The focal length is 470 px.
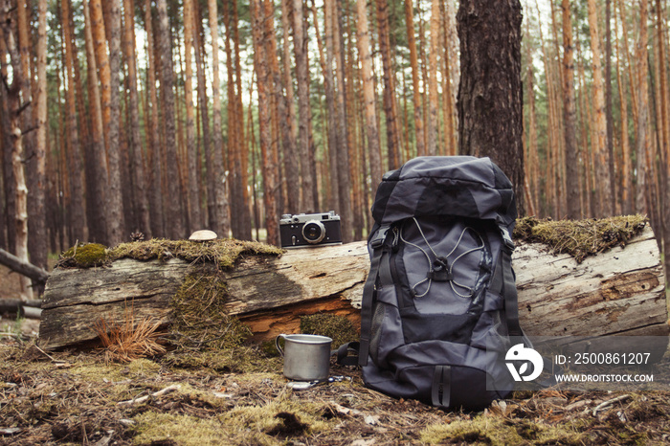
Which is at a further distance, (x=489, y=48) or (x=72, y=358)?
(x=489, y=48)

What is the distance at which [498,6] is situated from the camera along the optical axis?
4340 millimetres

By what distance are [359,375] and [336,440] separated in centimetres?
98

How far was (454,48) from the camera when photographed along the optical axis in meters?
11.3

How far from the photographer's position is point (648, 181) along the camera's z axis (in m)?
17.2

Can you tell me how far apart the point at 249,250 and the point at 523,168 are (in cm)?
267

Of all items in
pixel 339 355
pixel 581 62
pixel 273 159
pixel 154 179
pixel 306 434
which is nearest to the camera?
pixel 306 434

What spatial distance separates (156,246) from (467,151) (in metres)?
2.94

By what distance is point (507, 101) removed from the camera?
438cm

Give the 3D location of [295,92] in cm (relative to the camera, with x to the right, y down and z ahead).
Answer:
(-183, -603, 2166)

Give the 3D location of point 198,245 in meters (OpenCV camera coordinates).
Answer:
(-1.04, 0.17, 3.58)

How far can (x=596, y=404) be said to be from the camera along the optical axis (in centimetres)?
255

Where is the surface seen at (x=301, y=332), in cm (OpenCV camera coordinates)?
(-25, 80, 343)

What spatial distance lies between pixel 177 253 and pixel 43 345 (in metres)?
1.07

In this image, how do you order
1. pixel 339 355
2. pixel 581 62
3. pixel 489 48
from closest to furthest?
pixel 339 355
pixel 489 48
pixel 581 62

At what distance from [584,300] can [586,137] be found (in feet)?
66.2

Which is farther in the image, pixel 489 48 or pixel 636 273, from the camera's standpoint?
pixel 489 48

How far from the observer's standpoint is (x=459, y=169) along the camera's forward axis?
291 centimetres

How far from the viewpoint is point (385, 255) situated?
295cm

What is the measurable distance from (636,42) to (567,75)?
7629 millimetres

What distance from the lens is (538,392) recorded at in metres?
2.75

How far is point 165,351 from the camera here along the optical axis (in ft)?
10.7

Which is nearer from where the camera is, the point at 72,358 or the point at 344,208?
the point at 72,358
